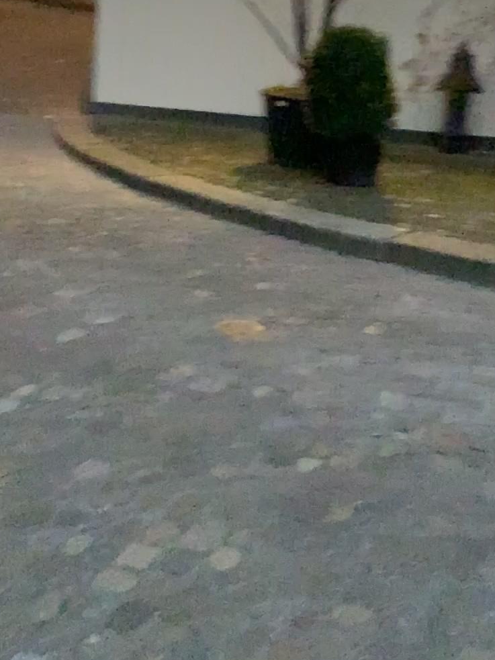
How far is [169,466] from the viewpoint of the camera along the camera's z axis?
2.91 metres

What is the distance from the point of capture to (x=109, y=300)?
426cm

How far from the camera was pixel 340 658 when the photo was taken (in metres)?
2.15

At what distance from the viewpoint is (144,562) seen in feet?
8.03

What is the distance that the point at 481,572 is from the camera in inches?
98.5

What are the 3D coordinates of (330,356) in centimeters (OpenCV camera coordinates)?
(30, 9, 382)

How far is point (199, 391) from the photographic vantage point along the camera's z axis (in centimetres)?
342

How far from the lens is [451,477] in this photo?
9.77ft

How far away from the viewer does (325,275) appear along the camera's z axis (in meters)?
4.93

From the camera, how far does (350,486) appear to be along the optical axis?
9.42 feet

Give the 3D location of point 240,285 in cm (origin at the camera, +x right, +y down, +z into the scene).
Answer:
(-3, -19, 464)
